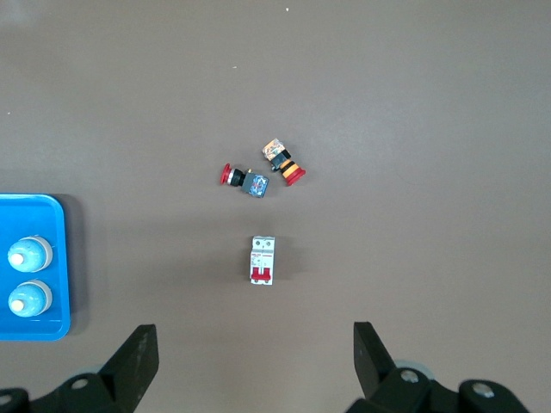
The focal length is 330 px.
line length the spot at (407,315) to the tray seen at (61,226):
628 mm.
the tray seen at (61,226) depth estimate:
567 mm.
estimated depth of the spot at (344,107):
562 mm.
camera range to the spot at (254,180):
551 mm.
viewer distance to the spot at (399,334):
602 mm.
